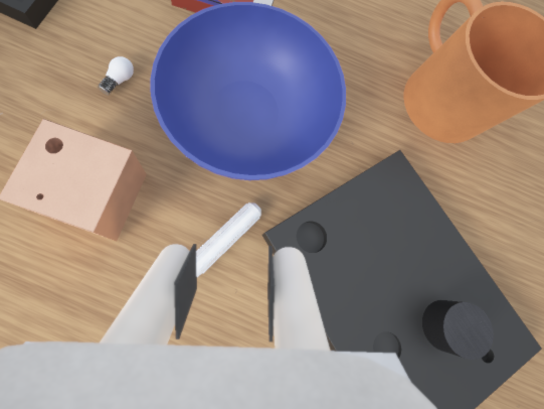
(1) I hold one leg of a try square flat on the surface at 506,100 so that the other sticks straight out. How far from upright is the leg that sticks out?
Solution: 89 deg
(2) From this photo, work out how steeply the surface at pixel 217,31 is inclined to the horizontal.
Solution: 62 deg
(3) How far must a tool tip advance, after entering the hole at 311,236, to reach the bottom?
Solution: 0.8 centimetres
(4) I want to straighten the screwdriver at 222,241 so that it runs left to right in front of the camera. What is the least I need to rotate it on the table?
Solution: 45 deg
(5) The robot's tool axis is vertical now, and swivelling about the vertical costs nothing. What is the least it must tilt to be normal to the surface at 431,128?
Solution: 90 deg
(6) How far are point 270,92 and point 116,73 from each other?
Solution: 13.1 centimetres
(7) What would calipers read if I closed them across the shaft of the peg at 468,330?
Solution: 3.6 centimetres
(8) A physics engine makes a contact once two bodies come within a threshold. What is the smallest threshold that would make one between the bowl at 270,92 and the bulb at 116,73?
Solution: 3.7 centimetres
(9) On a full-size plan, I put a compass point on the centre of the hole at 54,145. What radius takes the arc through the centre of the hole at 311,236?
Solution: 18.6 centimetres
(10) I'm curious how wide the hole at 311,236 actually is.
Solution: 2.4 centimetres
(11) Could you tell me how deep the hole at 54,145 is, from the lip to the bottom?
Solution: 1.4 centimetres
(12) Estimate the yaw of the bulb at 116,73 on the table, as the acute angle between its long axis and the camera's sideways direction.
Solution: 60 deg
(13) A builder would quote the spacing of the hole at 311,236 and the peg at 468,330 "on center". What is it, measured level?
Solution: 11.8 centimetres
